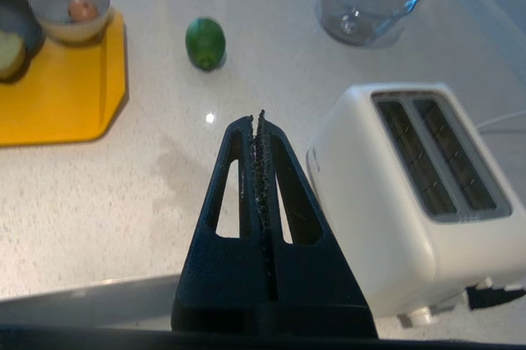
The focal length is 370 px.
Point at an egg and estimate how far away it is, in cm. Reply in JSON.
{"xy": [81, 8], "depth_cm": 54.5}
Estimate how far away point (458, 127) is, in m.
0.372
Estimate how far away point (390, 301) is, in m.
0.356
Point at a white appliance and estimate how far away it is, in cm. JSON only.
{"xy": [436, 233], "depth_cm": 30.9}
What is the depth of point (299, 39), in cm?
64.2
